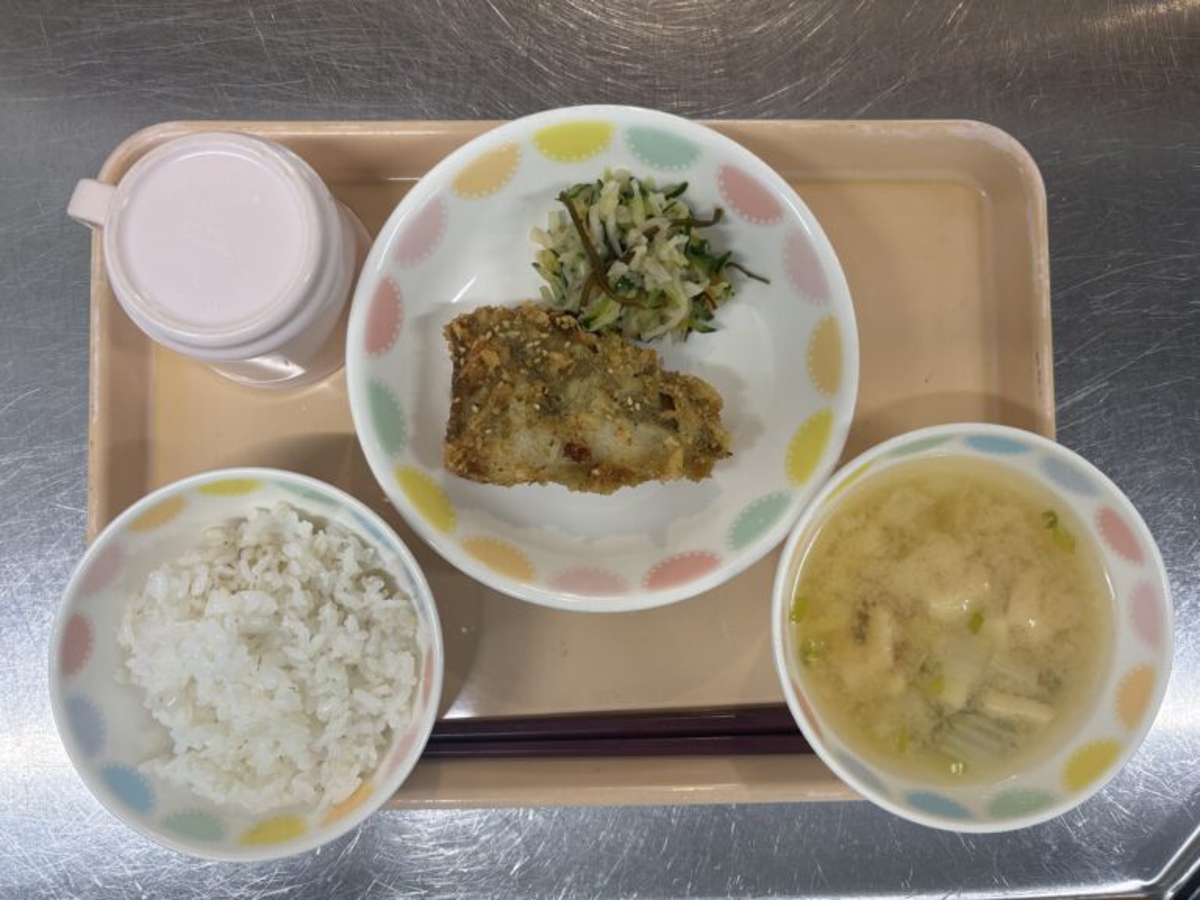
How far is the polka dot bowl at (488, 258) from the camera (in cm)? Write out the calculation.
Opposite edges: (346, 356), (858, 356)
Actual size ≈ 19.3 cm
Apparent size = 858 - 346 = 512 px
Focal length ≈ 900 px
Depth = focal length × actual size / apparent size = 900 × 19.3 / 512 = 33.9 cm
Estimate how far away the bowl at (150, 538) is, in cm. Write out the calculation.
Opposite edges: (47, 664), (443, 664)
Actual size ≈ 14.2 cm
Apparent size = 443 - 47 = 396 px
Depth = focal length × actual size / apparent size = 900 × 14.2 / 396 = 32.3 cm
